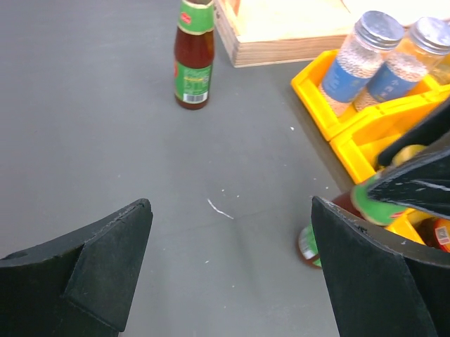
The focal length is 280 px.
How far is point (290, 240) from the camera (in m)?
0.344
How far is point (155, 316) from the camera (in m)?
0.282
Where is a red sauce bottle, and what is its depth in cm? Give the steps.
Location: (194, 41)
Opposite edges: (174, 54), (214, 54)
Span in pixels = 214 - 174 = 40 px
Physical span ~ 4.9 cm
Depth = focal length * physical span / span in pixels = 280 * 4.9 / 40 = 34.3 cm
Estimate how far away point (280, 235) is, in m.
0.345
